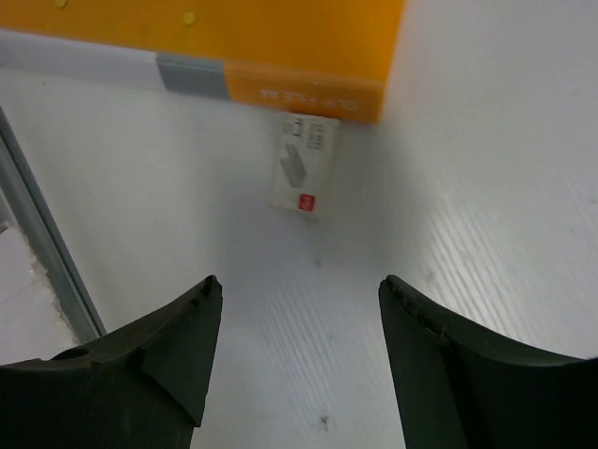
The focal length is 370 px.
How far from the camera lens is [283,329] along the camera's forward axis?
224 millimetres

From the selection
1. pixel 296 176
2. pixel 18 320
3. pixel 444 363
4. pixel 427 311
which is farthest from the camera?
pixel 18 320

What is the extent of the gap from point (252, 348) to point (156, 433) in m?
0.149

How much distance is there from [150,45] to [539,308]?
0.255 m

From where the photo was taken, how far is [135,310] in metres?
0.247

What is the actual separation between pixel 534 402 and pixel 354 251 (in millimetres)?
159

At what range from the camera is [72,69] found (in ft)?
0.772

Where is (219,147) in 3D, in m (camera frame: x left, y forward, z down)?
(0.047, 0.223, -0.046)

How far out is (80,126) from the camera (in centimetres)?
24.3

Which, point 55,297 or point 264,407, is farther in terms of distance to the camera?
point 55,297

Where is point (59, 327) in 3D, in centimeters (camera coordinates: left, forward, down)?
(16.4, 25.3, 7.1)

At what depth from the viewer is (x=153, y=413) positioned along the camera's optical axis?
8.1cm

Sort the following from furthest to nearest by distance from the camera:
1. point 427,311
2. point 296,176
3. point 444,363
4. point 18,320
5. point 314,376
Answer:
point 18,320 → point 314,376 → point 296,176 → point 427,311 → point 444,363

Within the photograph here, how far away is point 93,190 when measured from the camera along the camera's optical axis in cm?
24.6

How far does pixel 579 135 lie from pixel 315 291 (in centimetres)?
15.8

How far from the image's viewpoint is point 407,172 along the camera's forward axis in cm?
20.0

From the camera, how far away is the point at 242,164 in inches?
8.68

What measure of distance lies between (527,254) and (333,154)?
0.114m

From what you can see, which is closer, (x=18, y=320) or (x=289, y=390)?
(x=289, y=390)

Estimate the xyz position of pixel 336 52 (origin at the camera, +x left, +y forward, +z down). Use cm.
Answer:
(-1.9, 18.6, -8.6)

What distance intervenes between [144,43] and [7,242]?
0.551 ft

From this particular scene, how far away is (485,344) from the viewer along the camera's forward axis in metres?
0.078

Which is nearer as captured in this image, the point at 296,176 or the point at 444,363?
the point at 444,363
